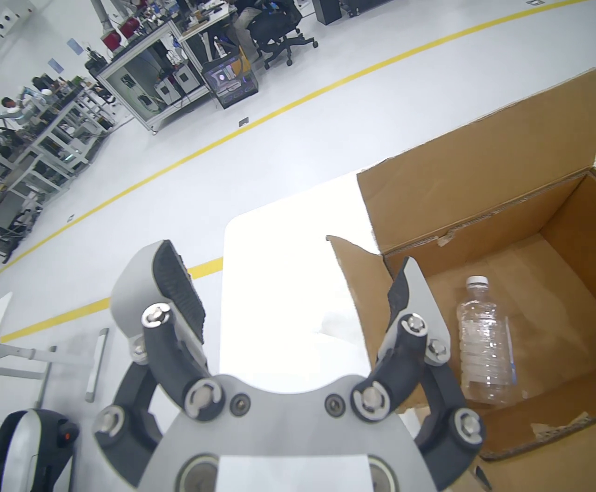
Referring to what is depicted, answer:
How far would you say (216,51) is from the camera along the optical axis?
2.35 m

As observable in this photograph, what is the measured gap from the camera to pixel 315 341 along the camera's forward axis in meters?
0.44

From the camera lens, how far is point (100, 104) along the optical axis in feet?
14.26

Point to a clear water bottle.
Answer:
(485, 343)

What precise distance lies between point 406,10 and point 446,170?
136.16 inches

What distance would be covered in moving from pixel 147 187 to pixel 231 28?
83.58 inches

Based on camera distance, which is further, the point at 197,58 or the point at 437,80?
the point at 197,58

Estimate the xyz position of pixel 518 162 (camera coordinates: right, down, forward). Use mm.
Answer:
(271, -102, 244)

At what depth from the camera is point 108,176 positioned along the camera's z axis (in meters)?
2.98

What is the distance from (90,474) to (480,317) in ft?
6.51

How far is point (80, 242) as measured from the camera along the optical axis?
239.9 cm

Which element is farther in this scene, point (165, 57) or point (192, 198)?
point (165, 57)

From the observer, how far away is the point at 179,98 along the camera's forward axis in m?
2.73

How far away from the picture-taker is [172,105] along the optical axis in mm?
2761

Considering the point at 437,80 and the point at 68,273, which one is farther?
the point at 68,273

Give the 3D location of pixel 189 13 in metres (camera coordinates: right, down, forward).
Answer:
(-1.093, -2.550, 2.205)

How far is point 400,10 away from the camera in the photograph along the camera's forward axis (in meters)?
2.29

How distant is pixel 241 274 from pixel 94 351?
1.71 meters
